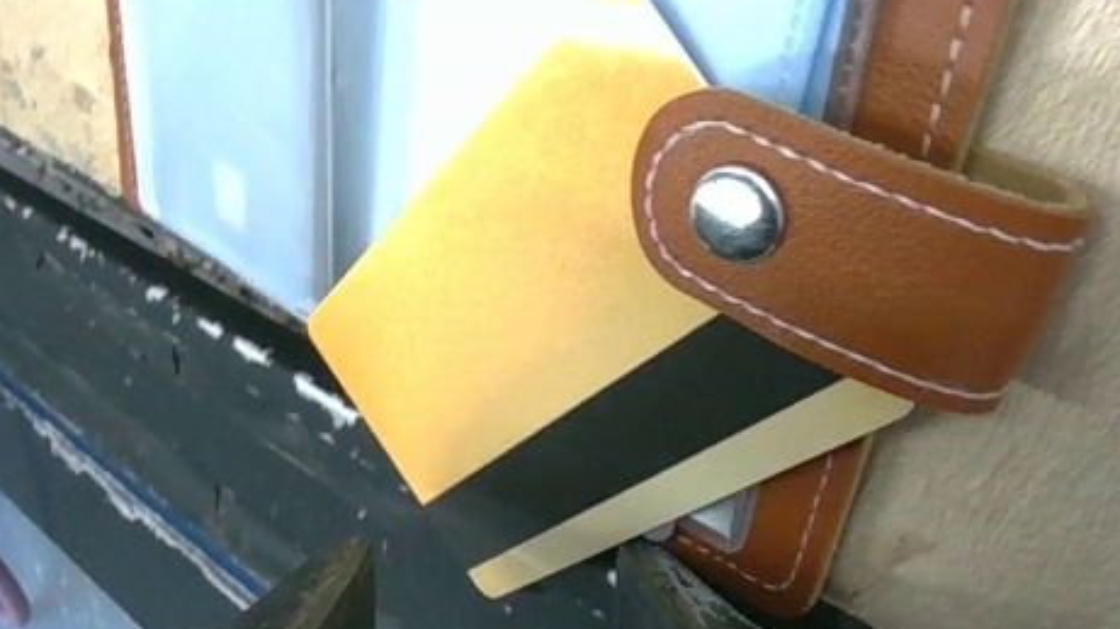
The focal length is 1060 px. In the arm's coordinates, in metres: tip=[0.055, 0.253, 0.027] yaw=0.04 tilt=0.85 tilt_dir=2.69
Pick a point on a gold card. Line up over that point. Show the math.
Gold card: pixel (579, 409)
Going straight down, the gripper lands at: (540, 545)
Error right in the image ~ 0.008 m
Error up in the image ~ 0.026 m
Image right, in the arm's axes = (cos(yaw), sin(yaw)) = (cos(0.04), sin(0.04)) = (0.999, 0.040)
Image up, in the arm's axes = (-sin(yaw), cos(yaw)) = (-0.040, 0.999)
Move = error right * image right + error up * image up = 0.008 * (0.999, 0.040) + 0.026 * (-0.040, 0.999) = (0.007, 0.026) m
Target = tip + move = (0.055, 0.253) + (0.007, 0.026) = (0.062, 0.279) m
Distance to move = sqrt(0.007**2 + 0.026**2) = 0.027 m
Lined up before moving (within 0.02 m)? 0.027 >= 0.02, so no
